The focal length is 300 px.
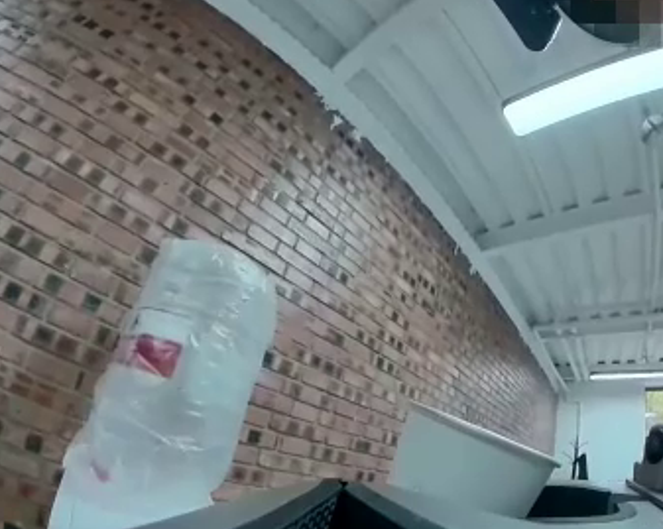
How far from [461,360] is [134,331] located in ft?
5.606

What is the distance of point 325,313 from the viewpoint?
1.047m

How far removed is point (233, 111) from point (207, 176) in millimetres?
305

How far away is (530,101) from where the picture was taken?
1.177 metres

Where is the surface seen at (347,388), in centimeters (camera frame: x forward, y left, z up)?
(101.4, -5.8, -44.9)

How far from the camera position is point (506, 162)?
5.927 feet

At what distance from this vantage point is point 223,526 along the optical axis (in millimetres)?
58

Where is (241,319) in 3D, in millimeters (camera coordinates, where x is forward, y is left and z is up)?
(452, 143, -83)

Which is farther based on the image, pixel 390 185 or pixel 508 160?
pixel 508 160

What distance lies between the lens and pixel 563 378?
11.193 ft

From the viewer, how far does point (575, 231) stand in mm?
1744

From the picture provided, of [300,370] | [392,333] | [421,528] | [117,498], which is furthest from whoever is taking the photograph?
[392,333]

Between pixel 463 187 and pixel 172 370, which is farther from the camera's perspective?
pixel 463 187

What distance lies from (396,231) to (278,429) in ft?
3.490

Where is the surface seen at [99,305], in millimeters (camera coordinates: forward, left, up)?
(606, 553, -70)

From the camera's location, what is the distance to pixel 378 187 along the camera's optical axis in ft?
4.813

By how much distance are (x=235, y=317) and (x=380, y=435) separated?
92.9cm

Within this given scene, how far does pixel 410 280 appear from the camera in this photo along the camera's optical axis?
4.744 ft

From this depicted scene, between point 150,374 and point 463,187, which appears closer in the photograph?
point 150,374

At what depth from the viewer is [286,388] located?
0.859 m

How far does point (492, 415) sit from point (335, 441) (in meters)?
1.545

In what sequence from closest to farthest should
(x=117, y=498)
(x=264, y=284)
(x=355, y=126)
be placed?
(x=117, y=498), (x=264, y=284), (x=355, y=126)

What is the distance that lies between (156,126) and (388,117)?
140.6 cm
